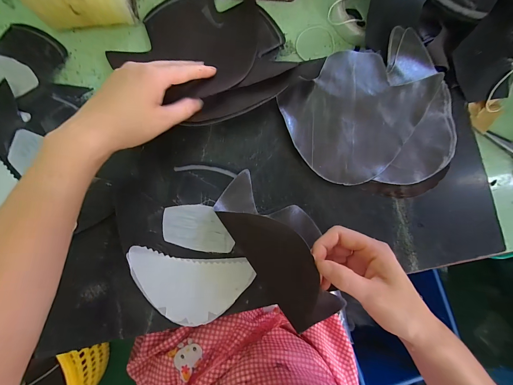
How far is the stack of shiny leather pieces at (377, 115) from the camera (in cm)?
31.5
